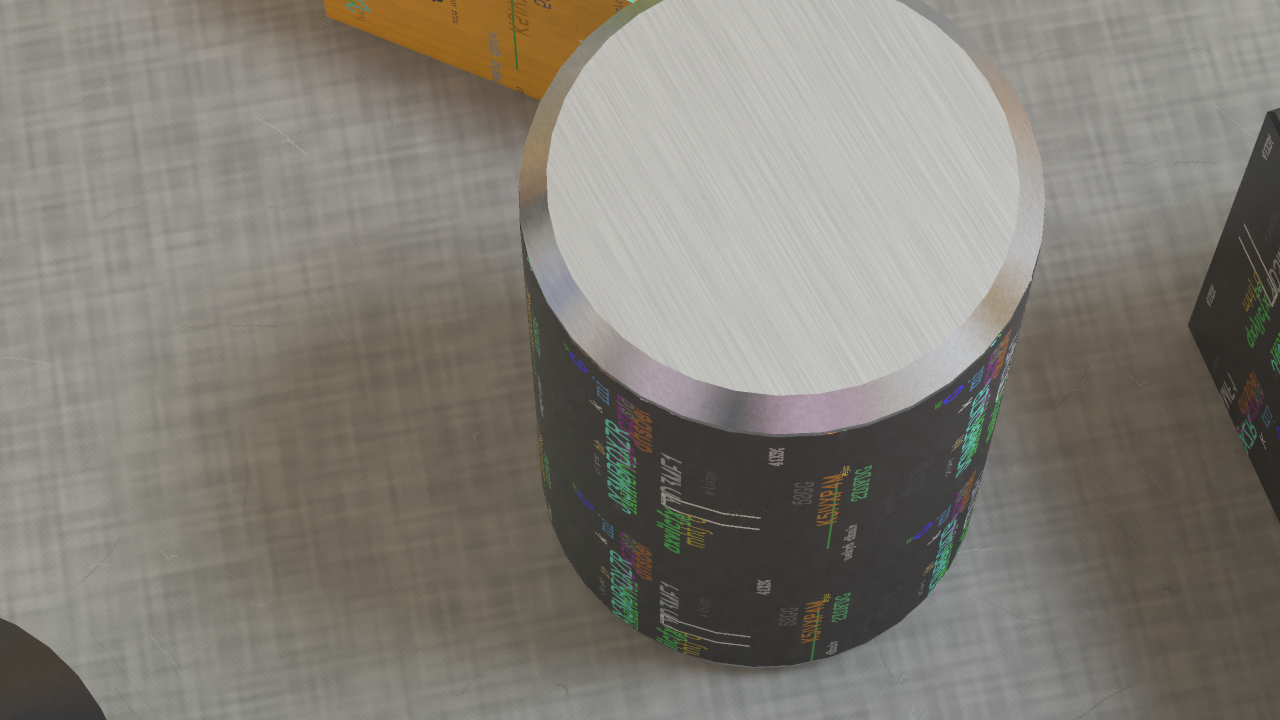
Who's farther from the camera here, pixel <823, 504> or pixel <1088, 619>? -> Pixel <1088, 619>
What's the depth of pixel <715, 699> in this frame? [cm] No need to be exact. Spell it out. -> Fifty-three centimetres
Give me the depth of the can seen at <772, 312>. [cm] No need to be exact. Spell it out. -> Forty-four centimetres
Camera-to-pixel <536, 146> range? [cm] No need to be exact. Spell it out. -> Forty-five centimetres
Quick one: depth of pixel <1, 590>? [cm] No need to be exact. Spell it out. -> Fifty-four centimetres
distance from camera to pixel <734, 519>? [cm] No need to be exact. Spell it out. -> Forty-seven centimetres
